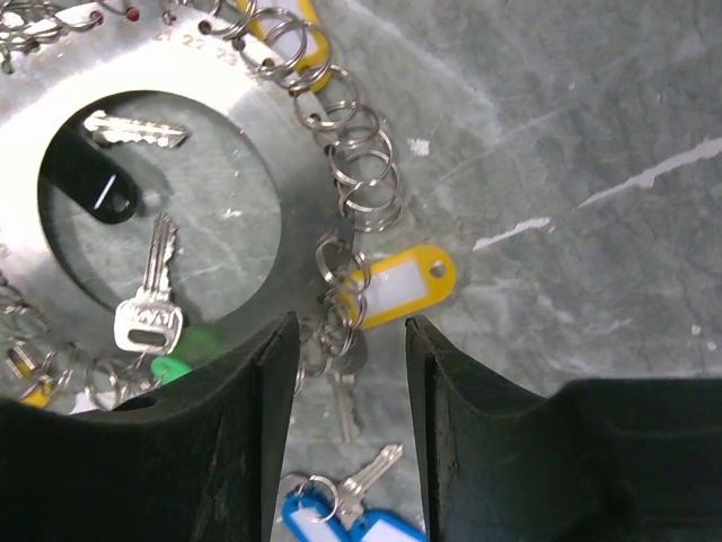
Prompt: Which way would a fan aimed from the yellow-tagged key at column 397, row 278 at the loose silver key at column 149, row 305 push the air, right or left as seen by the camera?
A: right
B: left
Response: B

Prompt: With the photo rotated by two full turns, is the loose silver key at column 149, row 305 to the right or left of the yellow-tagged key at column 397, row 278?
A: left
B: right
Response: A

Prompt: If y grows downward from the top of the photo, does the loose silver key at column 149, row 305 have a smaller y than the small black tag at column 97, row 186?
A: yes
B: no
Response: B

